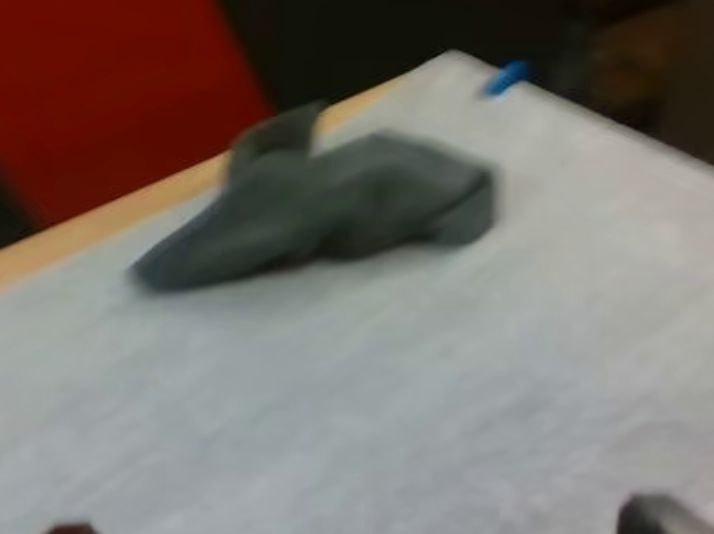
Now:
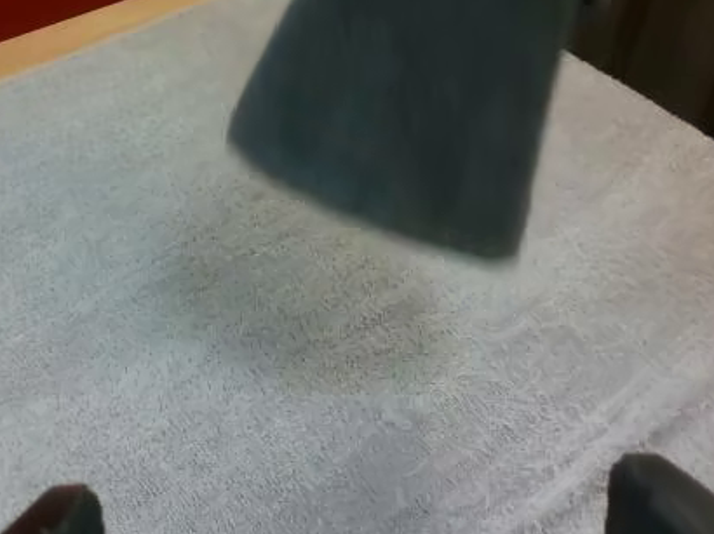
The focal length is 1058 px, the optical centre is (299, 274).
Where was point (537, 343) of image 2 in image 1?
[653, 438]
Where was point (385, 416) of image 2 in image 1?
[502, 516]
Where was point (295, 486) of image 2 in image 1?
out of view
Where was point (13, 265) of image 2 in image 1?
[147, 393]
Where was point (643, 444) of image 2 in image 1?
out of view
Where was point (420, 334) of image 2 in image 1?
[534, 435]
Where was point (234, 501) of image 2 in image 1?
out of view
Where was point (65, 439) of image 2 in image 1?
out of view
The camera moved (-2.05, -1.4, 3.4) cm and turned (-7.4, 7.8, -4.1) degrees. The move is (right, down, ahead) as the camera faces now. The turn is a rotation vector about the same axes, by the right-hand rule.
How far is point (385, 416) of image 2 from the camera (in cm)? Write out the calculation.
In image 1: (502, 516)
Lens distortion: small
Without the rotation = (502, 516) rotated by (7.4, -7.8, 4.1) degrees = (341, 381)
Parallax in x = 341 - 385 = -44 px
Pixels from centre = 341 - 299 = 42 px
Depth = (focal length * move right - pixels from centre * move ahead) / parallax = (1058 * (-2.05) - 42 * 3.4) / (-44) = (-2168.9 - 142.8) / (-44) = -2311.7 / (-44) = 52.5 cm
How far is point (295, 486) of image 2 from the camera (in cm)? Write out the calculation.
In image 1: out of view, so can't triangulate
Estimated depth ≈ 48.4 cm
